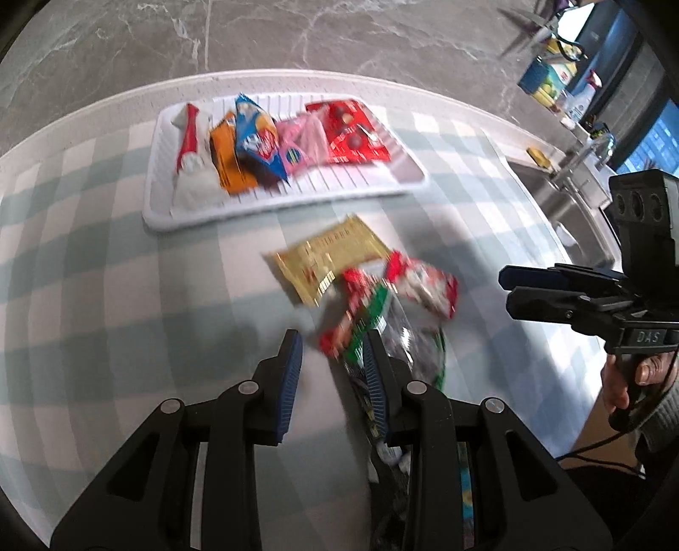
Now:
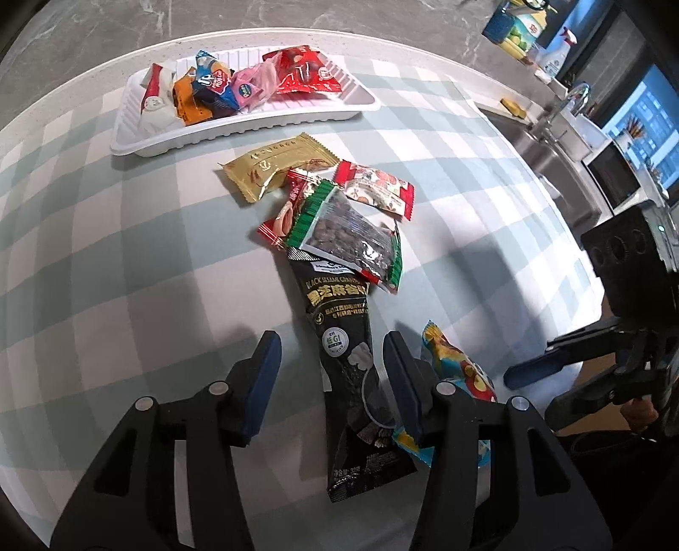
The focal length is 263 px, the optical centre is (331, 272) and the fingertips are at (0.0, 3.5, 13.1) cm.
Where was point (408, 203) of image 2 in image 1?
[451, 301]
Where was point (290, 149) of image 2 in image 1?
[345, 241]
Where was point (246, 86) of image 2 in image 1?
[294, 151]
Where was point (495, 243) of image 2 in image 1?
[521, 328]
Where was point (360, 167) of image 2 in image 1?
[410, 261]
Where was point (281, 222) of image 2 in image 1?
[341, 336]
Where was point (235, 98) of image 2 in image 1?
[283, 167]
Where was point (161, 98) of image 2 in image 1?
[199, 157]
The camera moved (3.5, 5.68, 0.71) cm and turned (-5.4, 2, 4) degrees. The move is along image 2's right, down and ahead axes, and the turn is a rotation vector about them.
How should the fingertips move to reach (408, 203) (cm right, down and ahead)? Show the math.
In image 1: (451, 301)
Lens distortion: too large to triangulate
Depth ≈ 21.5 cm
Right of the camera ≈ 6.6 cm
Down from the camera ≈ -6.0 cm
Offset = (right, down, depth) - fingertips = (6.6, -6.0, 21.5) - (0.0, 3.5, 13.1) = (6.6, -9.5, 8.4) cm
Between the fingers? no
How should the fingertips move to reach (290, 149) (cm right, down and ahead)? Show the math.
In image 1: (345, 241)
Lens distortion: too large to triangulate
Depth ≈ 19.6 cm
Right of the camera ≈ -3.3 cm
Down from the camera ≈ -10.0 cm
Offset = (right, down, depth) - fingertips = (-3.3, -10.0, 19.6) - (0.0, 3.5, 13.1) = (-3.3, -13.5, 6.5) cm
Between the fingers? no
